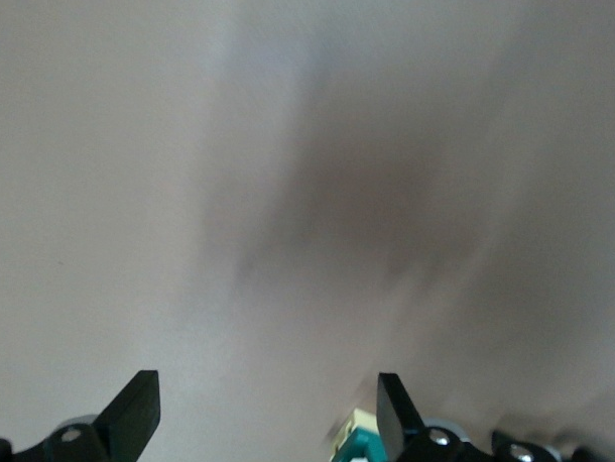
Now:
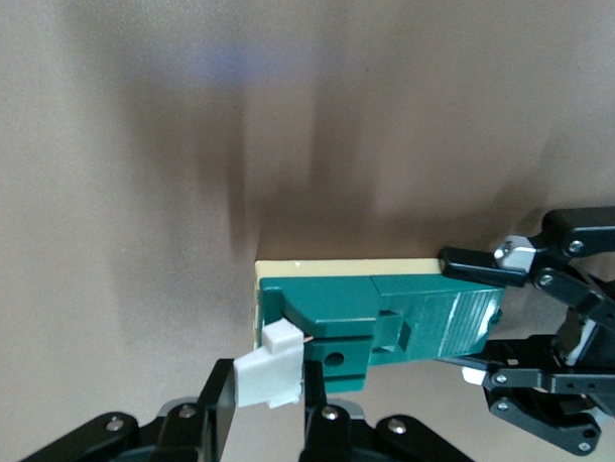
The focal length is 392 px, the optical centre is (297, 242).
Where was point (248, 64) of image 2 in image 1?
[405, 320]
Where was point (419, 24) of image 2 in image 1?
[509, 333]
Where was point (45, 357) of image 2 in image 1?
[205, 410]
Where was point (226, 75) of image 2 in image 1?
[390, 320]
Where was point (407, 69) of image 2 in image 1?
[492, 351]
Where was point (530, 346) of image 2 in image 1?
out of view
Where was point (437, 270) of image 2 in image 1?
hidden
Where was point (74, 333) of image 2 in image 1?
[229, 404]
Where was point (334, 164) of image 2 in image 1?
[427, 380]
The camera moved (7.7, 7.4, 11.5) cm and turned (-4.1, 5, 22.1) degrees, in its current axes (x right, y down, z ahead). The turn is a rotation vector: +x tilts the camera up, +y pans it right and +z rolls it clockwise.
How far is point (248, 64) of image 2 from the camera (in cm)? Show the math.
Same point in image 1: (405, 320)
Lens distortion: small
Corrected for the turn = (405, 320) rotated by (4.1, -5, -22.1) degrees = (384, 252)
Shift in y = 252 - 64 = 188 px
Pixels from centre = 252 - 242 = 10 px
Depth = (focal length * move down - pixels from centre * move ahead) / shift = (392 * 7.4 - 10 * 11.5) / 188 = (2900.8 - 115) / 188 = 2785.8 / 188 = 14.8 cm
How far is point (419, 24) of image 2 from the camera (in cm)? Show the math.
Same point in image 1: (509, 333)
Lens distortion: small
Corrected for the turn = (509, 333) rotated by (4.1, -5, -22.1) degrees = (478, 226)
Shift in y = 226 - 24 = 202 px
Pixels from centre = 226 - 242 = -16 px
Depth = (focal length * move down - pixels from centre * move ahead) / shift = (392 * 7.4 - (-16) * 11.5) / 202 = (2900.8 - (-184)) / 202 = 3084.8 / 202 = 15.3 cm
